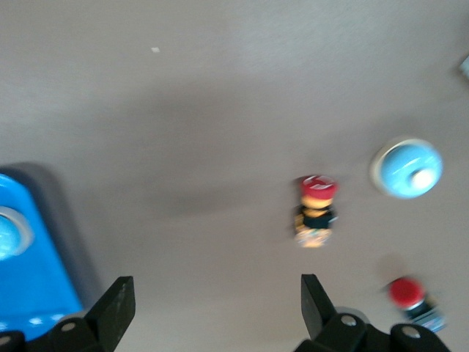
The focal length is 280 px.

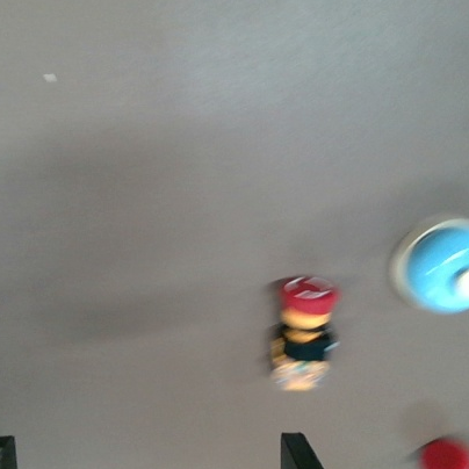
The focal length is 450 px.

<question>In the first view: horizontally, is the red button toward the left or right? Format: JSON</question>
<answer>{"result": "right"}</answer>
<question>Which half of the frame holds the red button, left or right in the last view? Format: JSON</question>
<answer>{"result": "right"}</answer>
